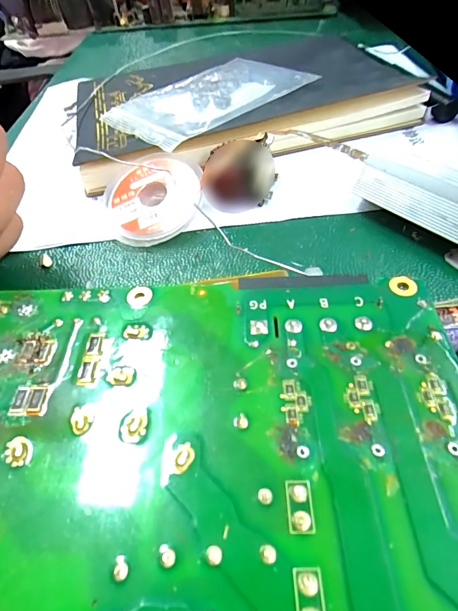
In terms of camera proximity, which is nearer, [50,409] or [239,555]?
[239,555]

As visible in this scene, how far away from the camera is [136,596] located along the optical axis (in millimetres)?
67

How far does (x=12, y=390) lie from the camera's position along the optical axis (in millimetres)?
94

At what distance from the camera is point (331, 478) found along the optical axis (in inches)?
3.03

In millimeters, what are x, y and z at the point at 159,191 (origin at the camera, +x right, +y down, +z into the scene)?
(-35, -57, 186)

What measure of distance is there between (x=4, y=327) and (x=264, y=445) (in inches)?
3.17

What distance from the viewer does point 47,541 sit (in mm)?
73

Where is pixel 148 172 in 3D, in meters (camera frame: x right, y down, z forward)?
(-0.041, -0.067, 0.190)

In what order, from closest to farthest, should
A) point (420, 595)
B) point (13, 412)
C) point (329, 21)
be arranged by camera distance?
1. point (420, 595)
2. point (13, 412)
3. point (329, 21)

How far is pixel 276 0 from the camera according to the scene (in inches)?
15.39

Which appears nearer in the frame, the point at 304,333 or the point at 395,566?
the point at 395,566

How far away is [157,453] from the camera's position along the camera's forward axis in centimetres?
8.2

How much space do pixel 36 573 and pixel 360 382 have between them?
0.078 m

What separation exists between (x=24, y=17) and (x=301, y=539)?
1.819ft

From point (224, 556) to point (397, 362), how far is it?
5.9 centimetres

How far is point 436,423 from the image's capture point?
0.083m

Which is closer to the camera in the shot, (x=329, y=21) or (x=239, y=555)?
(x=239, y=555)

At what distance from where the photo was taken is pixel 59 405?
0.091 meters

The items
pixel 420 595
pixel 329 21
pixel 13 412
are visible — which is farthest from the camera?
pixel 329 21

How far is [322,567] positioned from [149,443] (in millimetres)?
42

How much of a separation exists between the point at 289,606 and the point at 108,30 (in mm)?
522

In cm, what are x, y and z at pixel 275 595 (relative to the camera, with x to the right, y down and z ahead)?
(0.8, 5.1, 6.6)

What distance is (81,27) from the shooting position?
0.431 metres
